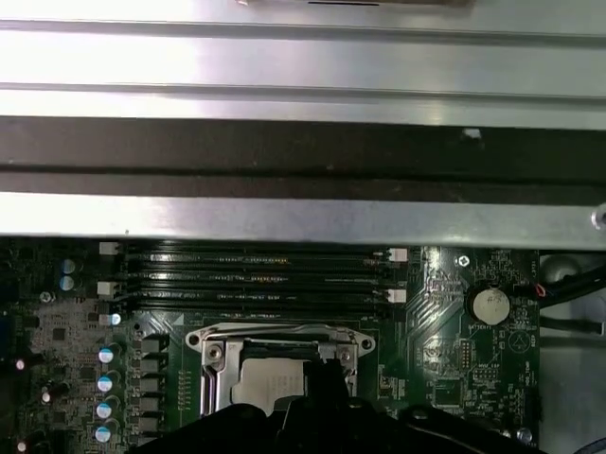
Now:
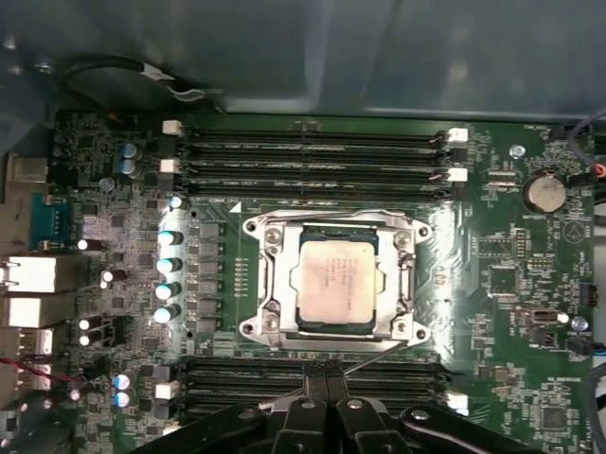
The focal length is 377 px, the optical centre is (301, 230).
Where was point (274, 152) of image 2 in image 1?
[215, 265]
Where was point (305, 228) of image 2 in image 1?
[245, 344]
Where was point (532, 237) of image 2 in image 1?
[477, 348]
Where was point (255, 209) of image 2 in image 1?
[197, 321]
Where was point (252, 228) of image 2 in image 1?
[195, 341]
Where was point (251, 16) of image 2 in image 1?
hidden
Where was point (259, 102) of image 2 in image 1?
hidden
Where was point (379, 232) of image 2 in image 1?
[320, 348]
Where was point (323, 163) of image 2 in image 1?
[265, 274]
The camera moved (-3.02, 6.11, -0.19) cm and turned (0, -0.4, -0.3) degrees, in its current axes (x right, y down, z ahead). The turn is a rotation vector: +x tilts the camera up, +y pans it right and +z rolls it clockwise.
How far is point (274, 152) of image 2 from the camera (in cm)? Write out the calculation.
In image 1: (215, 265)
Lens distortion: small
Without the rotation = (215, 265) rotated by (0, 0.4, 0.3) degrees = (218, 265)
Disparity in y = 265 - 152 = 113 px
Pixels from centre = 265 - 230 = 35 px
Depth = (focal length * move down - pixels from centre * move ahead) / disparity = (377 * 6.11 - 35 * (-0.19)) / 113 = (2303.47 - (-6.65)) / 113 = 2310.12 / 113 = 20.4 cm
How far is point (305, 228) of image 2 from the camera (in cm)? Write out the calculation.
In image 1: (245, 344)
Lens distortion: small
Without the rotation = (245, 344) rotated by (0, 0.4, 0.3) degrees = (247, 344)
Disparity in y = 344 - 228 = 116 px
Pixels from centre = 344 - 230 = 114 px
Depth = (focal length * move down - pixels from centre * move ahead) / disparity = (377 * 6.11 - 114 * (-0.19)) / 116 = (2303.47 - (-21.66)) / 116 = 2325.13 / 116 = 20.0 cm
